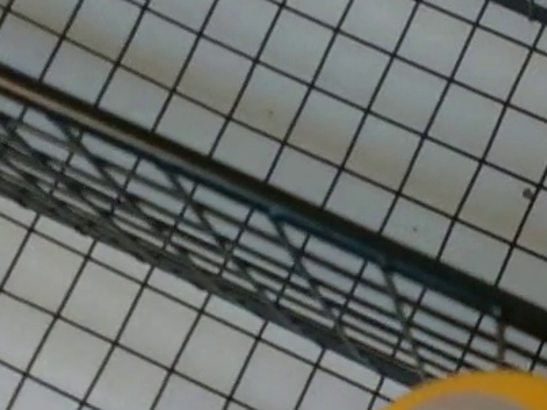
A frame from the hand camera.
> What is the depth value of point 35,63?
334 mm
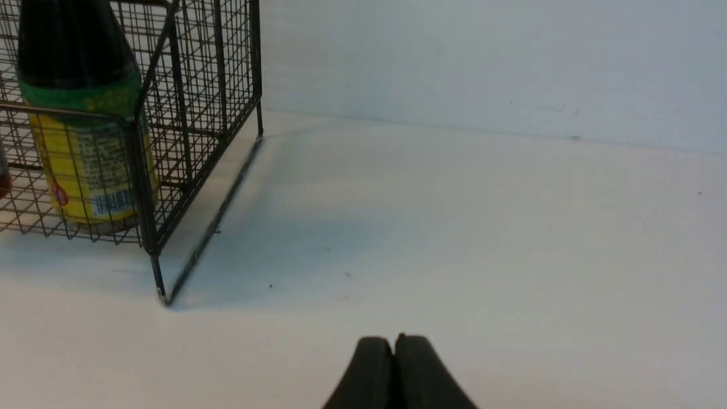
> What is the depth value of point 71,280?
363 mm
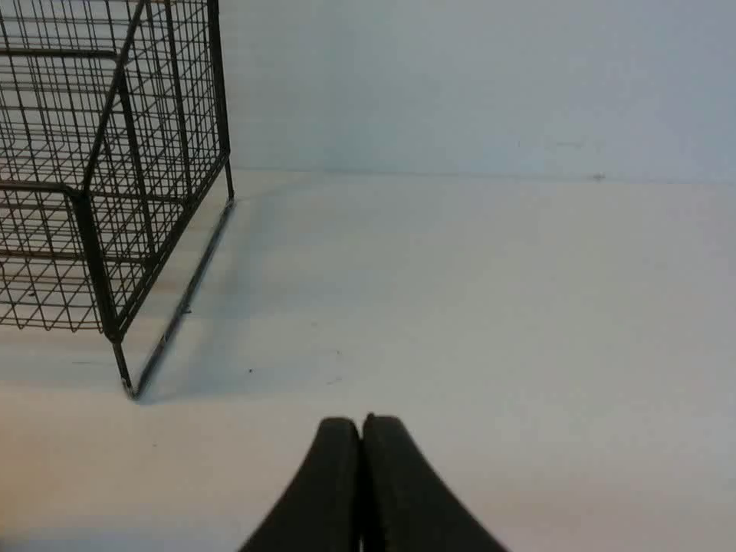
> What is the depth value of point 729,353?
409 mm
